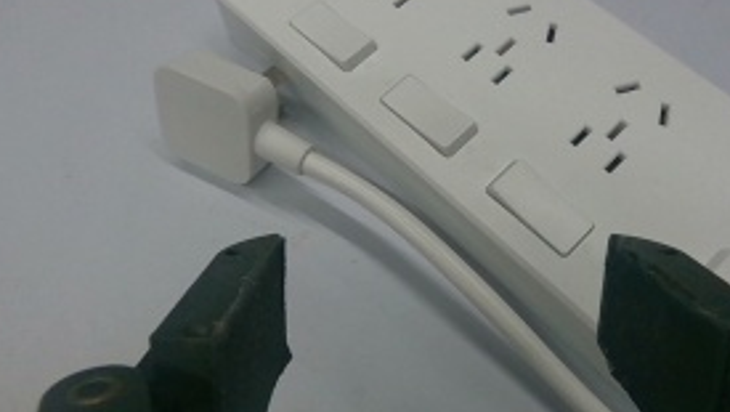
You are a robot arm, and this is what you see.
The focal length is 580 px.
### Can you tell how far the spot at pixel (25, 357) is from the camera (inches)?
Close to 7.1 in.

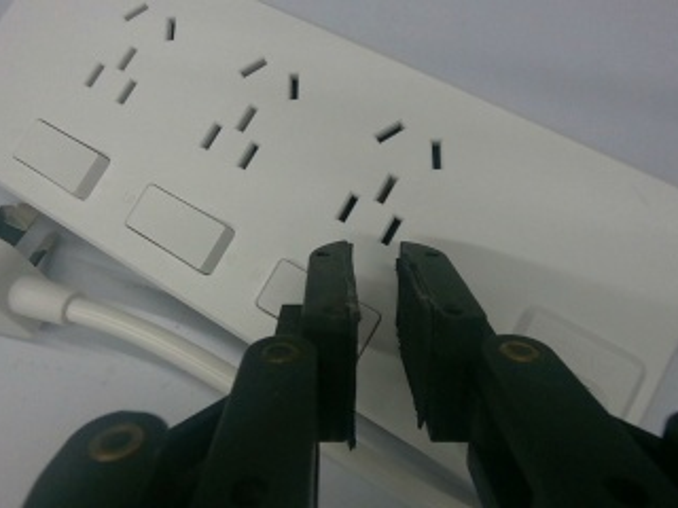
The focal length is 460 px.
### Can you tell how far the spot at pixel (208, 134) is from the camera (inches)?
Close to 5.0 in.

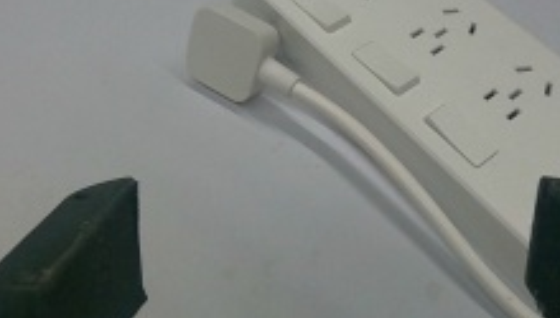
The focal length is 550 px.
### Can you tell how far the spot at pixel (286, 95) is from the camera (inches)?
Close to 9.4 in.

